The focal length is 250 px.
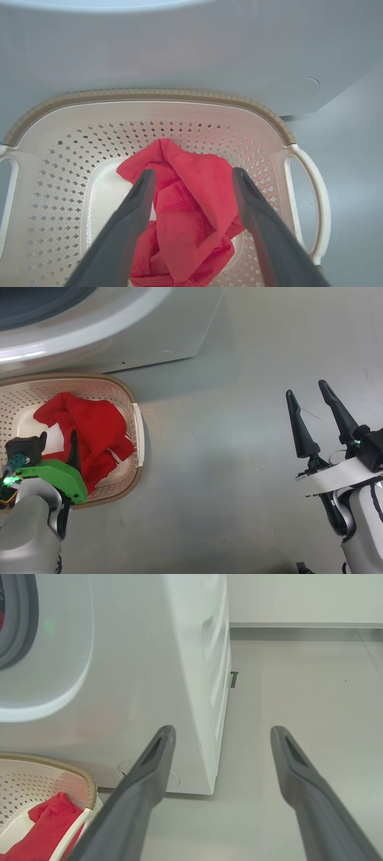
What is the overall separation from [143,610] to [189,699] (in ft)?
0.338

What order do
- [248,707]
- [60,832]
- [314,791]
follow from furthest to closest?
[248,707] > [60,832] > [314,791]

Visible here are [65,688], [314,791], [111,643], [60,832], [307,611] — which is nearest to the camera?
[314,791]

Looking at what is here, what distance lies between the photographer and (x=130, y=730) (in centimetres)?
32.6

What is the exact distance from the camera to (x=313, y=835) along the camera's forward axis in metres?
0.061

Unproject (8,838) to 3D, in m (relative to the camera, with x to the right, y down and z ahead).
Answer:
(-0.325, 0.216, 0.459)

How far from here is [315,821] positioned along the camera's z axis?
0.203 feet

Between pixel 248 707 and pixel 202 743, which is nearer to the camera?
pixel 202 743

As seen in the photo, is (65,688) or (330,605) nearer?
(65,688)

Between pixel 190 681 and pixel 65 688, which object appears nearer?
pixel 190 681

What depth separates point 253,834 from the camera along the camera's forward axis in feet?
1.304

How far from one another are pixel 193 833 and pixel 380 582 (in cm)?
78.5

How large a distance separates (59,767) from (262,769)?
0.352m

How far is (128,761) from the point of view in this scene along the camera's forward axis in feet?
1.262

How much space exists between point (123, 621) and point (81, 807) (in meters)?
0.351

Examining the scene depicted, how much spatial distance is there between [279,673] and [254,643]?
0.183 metres

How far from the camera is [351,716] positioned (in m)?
0.543

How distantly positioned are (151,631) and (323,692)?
549mm

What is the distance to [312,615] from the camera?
715 mm

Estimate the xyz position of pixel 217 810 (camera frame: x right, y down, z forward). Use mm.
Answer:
(46, 164, 435)

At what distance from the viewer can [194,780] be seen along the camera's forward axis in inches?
15.59

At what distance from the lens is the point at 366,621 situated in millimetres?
689

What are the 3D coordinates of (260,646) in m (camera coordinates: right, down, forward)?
(0.232, -0.235, 0.793)
